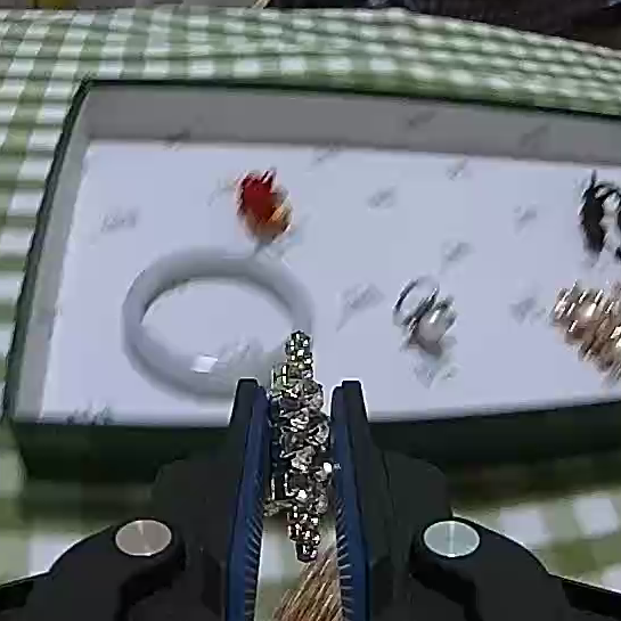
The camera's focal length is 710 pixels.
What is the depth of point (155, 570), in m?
0.074
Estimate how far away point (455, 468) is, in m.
0.220
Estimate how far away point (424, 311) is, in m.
0.261
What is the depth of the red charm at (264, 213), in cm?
32.5
